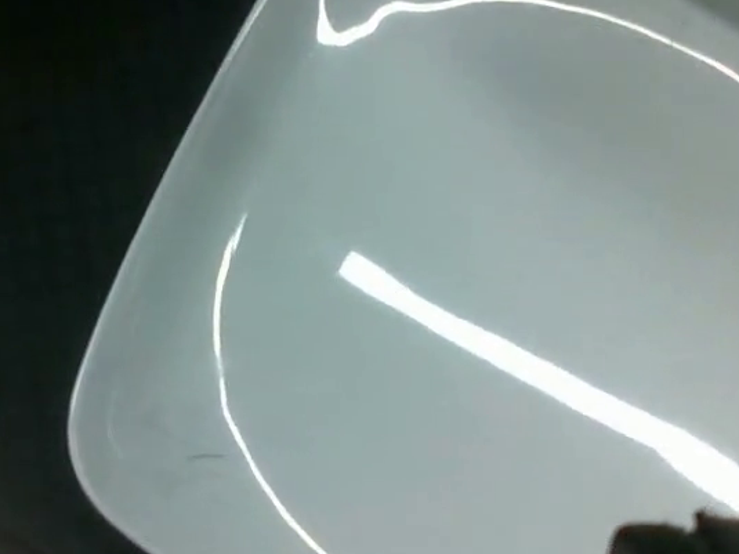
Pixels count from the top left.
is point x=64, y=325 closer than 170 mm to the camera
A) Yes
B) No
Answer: B
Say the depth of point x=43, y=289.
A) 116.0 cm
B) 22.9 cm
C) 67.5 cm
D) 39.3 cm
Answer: D
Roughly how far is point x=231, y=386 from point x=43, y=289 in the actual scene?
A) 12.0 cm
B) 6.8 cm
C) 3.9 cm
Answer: B
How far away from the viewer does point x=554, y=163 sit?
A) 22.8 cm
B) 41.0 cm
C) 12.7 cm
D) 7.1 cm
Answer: B
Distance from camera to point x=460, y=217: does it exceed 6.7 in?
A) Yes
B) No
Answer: A
